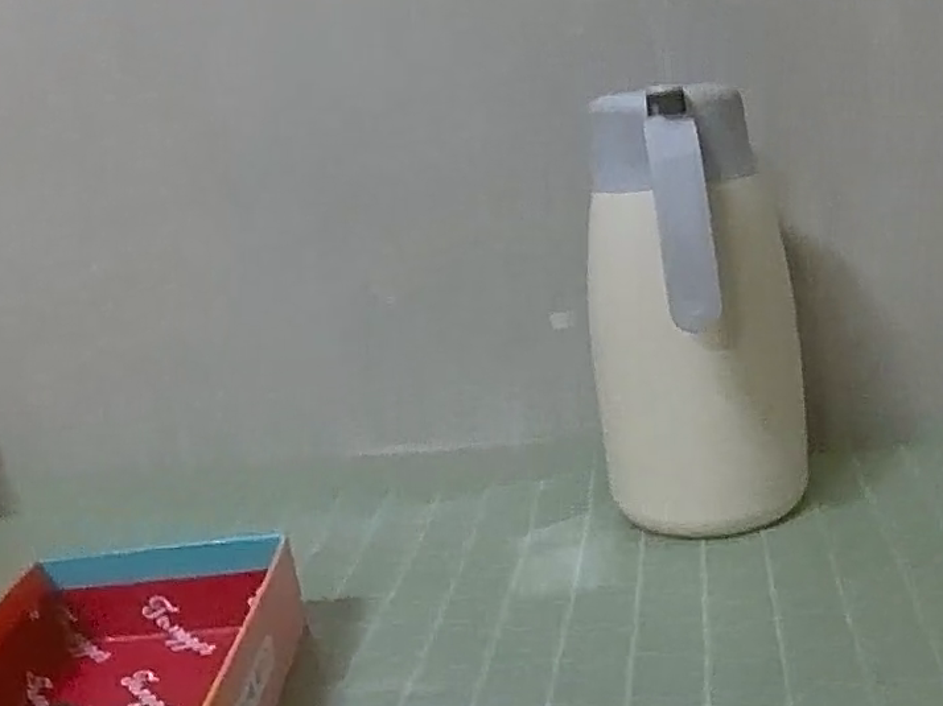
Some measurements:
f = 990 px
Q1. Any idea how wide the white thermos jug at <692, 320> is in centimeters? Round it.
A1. 12

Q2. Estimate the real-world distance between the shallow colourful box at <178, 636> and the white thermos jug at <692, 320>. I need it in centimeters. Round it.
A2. 35

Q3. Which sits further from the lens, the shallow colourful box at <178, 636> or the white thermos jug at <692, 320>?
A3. shallow colourful box

